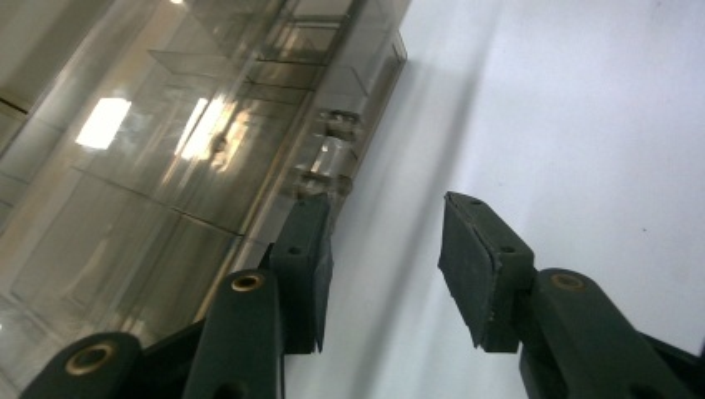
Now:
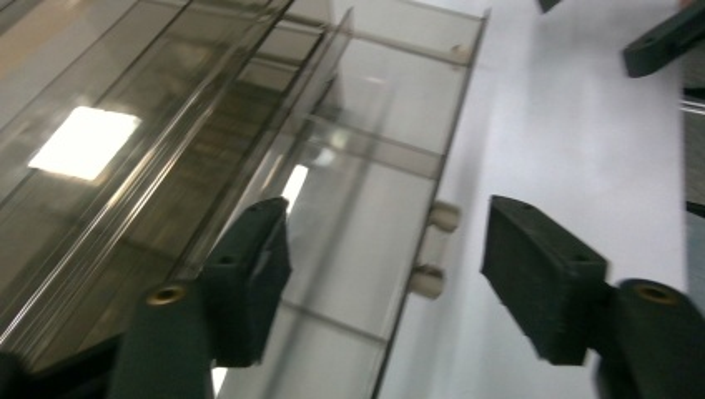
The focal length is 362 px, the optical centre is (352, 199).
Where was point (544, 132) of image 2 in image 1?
[672, 41]
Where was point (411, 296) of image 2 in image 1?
hidden
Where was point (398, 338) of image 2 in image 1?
hidden
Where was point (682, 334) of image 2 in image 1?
on the gripper
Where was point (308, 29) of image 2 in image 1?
out of view
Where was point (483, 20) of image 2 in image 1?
out of view
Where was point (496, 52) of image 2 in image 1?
out of view
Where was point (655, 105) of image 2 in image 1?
out of view
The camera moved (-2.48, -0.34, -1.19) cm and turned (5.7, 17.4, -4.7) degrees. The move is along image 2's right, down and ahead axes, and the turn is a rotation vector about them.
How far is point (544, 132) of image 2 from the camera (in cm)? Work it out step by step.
In image 1: (672, 41)
Lens distortion: small
Corrected for the turn = (672, 41) rotated by (-5.7, -17.4, 4.7) degrees = (515, 123)
Shift in x = 515 - 544 = -29 px
Pixels from centre = 515 - 352 = 163 px
Depth = (focal length × move right - pixels from centre × move ahead) / shift = (362 × (-2.48) - 163 × (-1.19)) / (-29) = (-897.76 - (-193.97)) / (-29) = -703.79 / (-29) = 24.3 cm
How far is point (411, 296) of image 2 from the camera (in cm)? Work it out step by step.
In image 1: hidden, so can't triangulate
Depth ≈ 19.7 cm
